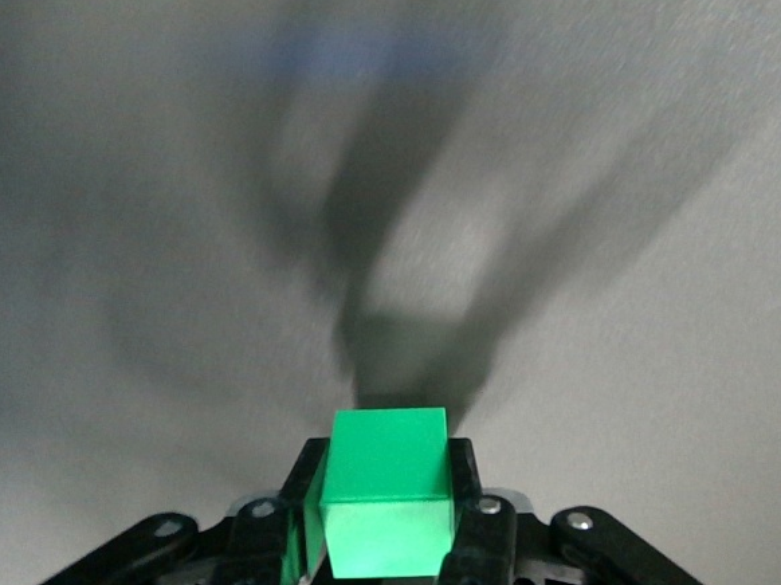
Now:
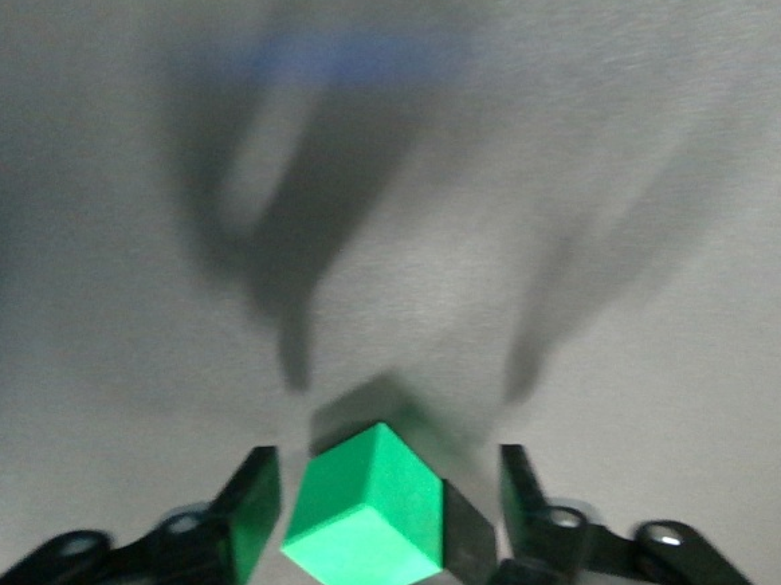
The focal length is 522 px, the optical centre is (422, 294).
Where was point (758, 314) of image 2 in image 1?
[641, 354]
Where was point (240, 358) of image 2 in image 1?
[188, 396]
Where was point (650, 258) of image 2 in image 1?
[532, 306]
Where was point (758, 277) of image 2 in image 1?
[634, 321]
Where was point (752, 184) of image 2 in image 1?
[613, 240]
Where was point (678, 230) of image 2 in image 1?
[553, 281]
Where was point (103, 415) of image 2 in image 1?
[79, 444]
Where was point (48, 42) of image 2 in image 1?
[2, 141]
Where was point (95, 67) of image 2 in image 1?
[42, 160]
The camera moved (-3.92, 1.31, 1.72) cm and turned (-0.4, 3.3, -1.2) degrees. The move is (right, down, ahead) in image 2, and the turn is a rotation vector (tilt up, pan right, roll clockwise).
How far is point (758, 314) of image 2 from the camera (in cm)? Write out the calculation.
Match in image 1: (641, 354)
Lens distortion: small
Corrected for the turn = (641, 354) rotated by (0.4, -3.3, 1.2) degrees = (605, 353)
Shift in x = 605 − 758 = -153 px
Pixels from centre = 605 − 422 = 183 px
Depth = (focal length × move right − pixels from centre × move ahead) ÷ shift = (522 × (-3.92) − 183 × 1.72) ÷ (-153) = (-2046.24 − 314.76) ÷ (-153) = -2361 ÷ (-153) = 15.4 cm
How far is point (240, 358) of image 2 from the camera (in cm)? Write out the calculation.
Match in image 1: (188, 396)
Lens distortion: small
Corrected for the turn = (188, 396) rotated by (0.4, -3.3, 1.2) degrees = (149, 390)
Shift in x = 149 − 240 = -91 px
Pixels from centre = 149 − 422 = -273 px
Depth = (focal length × move right − pixels from centre × move ahead) ÷ shift = (522 × (-3.92) − (-273) × 1.72) ÷ (-91) = (-2046.24 − (-469.56)) ÷ (-91) = -1576.68 ÷ (-91) = 17.3 cm
